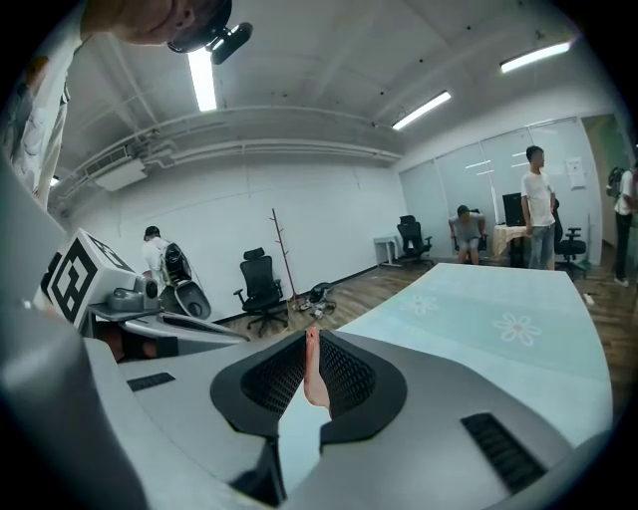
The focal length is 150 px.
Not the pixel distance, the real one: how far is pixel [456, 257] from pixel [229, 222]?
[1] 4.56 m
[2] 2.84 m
1
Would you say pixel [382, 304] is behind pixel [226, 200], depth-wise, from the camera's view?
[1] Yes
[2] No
2
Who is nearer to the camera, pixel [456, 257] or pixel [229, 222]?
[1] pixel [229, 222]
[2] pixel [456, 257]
1
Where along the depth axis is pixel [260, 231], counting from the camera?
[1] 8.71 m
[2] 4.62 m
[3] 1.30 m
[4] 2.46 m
4
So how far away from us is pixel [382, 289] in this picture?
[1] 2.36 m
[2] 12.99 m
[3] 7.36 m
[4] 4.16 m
1
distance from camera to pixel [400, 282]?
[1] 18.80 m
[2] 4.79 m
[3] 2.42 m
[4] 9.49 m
3
